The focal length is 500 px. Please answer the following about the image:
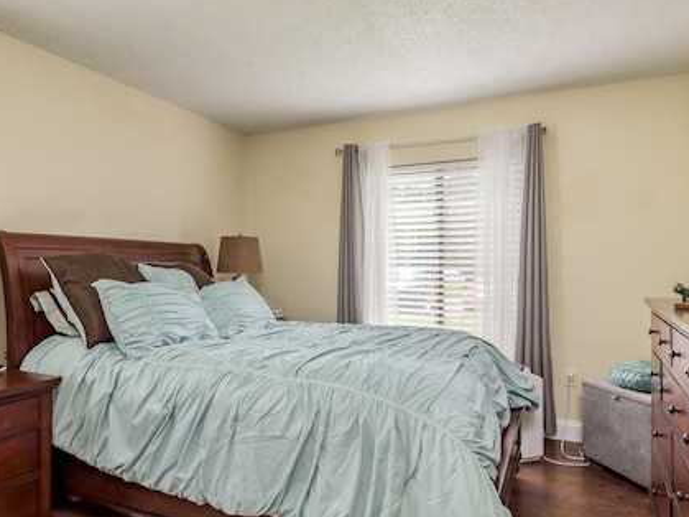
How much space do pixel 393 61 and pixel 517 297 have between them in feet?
6.30

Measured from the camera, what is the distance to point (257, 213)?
4.95m

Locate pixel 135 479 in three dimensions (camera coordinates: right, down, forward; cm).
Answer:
(-91, 96, 211)

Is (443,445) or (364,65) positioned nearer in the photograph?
(443,445)

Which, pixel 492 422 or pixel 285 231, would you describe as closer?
pixel 492 422

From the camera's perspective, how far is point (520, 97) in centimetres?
395

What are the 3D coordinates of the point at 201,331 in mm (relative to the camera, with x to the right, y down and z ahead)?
(-797, 406, 2722)

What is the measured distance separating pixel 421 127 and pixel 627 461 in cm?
278

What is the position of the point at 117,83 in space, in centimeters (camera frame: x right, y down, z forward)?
(-162, -125, 348)

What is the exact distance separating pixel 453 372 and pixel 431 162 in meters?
2.55

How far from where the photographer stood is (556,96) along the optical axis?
3867 millimetres

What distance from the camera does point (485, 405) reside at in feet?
6.44

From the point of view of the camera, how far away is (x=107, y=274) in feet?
9.18

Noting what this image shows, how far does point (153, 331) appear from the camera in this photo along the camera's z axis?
248 cm

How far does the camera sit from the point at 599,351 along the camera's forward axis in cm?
375

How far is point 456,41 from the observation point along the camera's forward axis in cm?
297

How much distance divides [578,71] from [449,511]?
9.95 feet

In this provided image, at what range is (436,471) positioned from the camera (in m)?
1.63

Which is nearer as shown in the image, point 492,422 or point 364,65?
point 492,422

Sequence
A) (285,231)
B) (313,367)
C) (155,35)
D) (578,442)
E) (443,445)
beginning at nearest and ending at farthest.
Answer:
(443,445)
(313,367)
(155,35)
(578,442)
(285,231)

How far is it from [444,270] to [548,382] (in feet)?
3.70

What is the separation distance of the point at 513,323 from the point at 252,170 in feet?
9.22

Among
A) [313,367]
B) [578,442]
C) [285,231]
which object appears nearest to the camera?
[313,367]
